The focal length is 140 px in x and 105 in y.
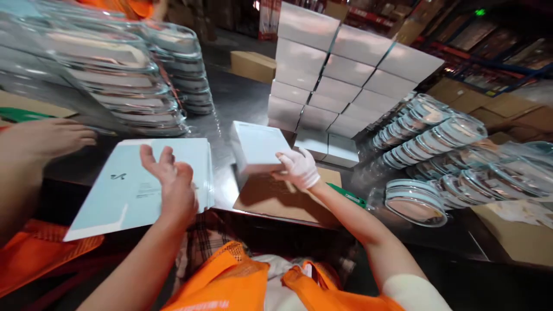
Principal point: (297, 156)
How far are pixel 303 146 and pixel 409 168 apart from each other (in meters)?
0.578

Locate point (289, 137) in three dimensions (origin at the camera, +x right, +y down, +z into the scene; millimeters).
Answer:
(-39, -132, 700)

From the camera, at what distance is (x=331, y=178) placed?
0.531m

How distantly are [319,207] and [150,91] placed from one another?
641mm

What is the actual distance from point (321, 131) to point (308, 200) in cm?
40.4

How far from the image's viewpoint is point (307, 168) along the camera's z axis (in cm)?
33.5

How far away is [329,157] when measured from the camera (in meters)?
0.553

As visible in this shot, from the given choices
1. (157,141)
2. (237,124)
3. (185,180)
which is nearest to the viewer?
(185,180)

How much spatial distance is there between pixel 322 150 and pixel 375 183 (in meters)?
0.497

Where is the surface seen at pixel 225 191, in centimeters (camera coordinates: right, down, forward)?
(-21.1, 13.5, 40.4)

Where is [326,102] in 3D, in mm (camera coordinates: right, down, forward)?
(109, -262, 503)

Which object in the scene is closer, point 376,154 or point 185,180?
point 185,180

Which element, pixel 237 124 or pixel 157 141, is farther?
pixel 157 141

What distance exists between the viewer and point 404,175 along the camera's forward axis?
71.0 cm

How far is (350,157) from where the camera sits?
553 mm

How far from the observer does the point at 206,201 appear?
0.338 m

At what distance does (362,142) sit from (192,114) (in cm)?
99.7

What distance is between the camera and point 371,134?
936 millimetres

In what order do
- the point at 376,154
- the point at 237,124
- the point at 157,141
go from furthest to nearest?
the point at 376,154 > the point at 157,141 > the point at 237,124

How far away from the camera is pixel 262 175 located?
46.6cm

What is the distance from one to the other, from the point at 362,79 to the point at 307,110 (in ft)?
0.705

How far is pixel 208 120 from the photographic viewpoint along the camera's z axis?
2.158 ft
